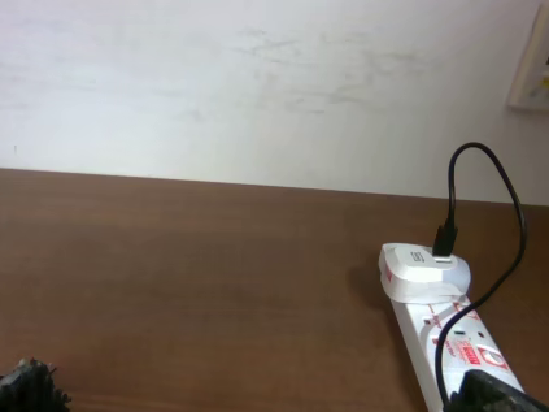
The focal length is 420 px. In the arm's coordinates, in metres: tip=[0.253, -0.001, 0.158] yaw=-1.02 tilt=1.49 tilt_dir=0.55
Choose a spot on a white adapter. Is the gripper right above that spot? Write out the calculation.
White adapter: at (425, 281)
Spot straight below the gripper: below the image
Error right in the image ≈ 0.142 m
Error up in the image ≈ 0.219 m
Image right, in the arm's axes = (cos(yaw), sin(yaw)) = (cos(-1.02), sin(-1.02)) = (0.523, -0.852)
Image up, in the arm's axes = (-sin(yaw), cos(yaw)) = (0.852, 0.523)
Move = error right × image right + error up × image up = 0.142 × (0.523, -0.852) + 0.219 × (0.852, 0.523) = (0.261, -0.006) m
Target = tip + move = (0.253, -0.001) + (0.261, -0.006) = (0.514, -0.007) m
Distance to move = √(0.261² + (-0.006)²) = 0.261 m
Lined up (within 0.02 m)? 0.261 ≥ 0.02, so no
